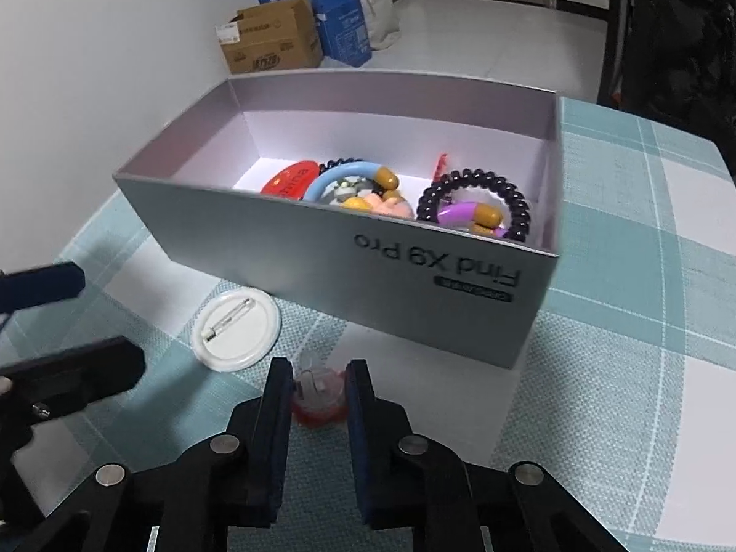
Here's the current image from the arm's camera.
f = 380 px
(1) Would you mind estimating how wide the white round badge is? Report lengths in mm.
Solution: 42
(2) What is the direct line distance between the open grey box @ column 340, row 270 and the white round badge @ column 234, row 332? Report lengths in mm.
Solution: 62
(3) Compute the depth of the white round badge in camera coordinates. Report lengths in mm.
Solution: 159
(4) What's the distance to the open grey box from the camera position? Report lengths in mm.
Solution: 124
